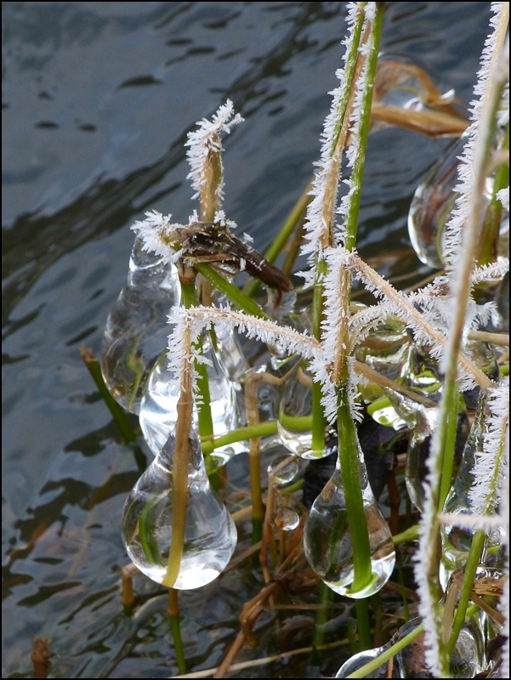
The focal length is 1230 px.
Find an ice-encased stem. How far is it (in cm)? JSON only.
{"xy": [179, 472], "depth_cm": 34.3}
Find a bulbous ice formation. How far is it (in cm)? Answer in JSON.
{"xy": [337, 538], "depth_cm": 35.2}
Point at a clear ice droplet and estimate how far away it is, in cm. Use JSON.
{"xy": [137, 326], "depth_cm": 41.2}
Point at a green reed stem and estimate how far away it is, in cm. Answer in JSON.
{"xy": [353, 495], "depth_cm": 33.4}
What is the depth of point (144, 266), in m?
0.39
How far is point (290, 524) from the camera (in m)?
0.43
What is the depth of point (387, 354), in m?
0.40
